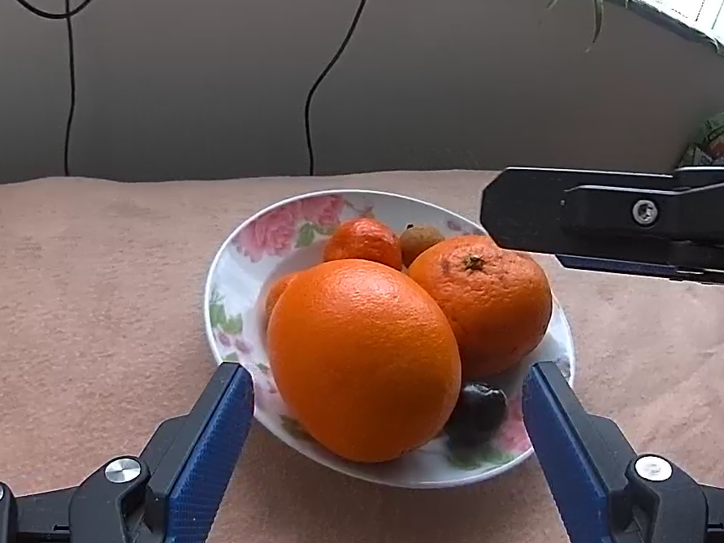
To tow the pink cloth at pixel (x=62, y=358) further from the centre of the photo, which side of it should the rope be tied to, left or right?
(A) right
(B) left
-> (B)
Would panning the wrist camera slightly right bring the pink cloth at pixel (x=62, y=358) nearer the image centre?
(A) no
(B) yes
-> (A)
